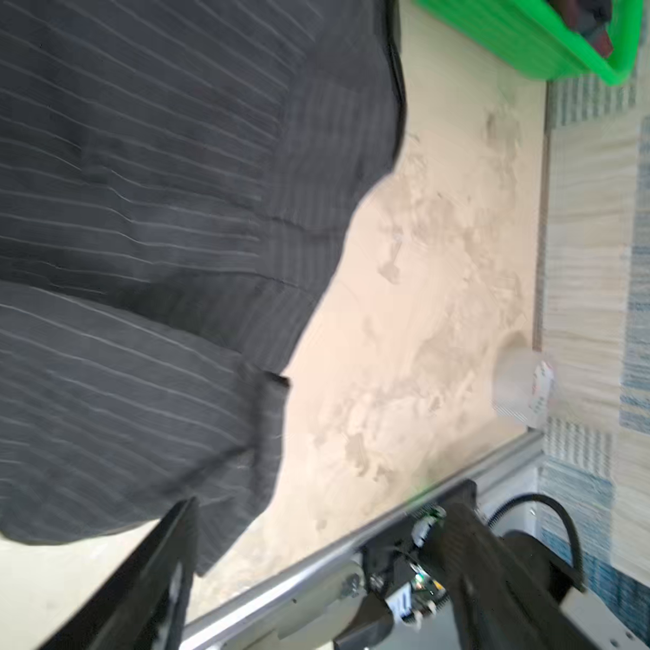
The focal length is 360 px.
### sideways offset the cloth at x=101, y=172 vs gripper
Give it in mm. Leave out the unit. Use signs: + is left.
124

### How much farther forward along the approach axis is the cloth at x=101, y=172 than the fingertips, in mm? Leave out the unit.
162

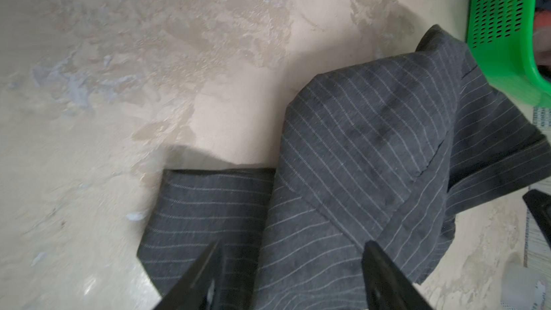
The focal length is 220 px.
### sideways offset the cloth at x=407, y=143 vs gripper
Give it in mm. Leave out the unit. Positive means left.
-105

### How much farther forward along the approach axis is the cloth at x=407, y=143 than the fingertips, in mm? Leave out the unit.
113

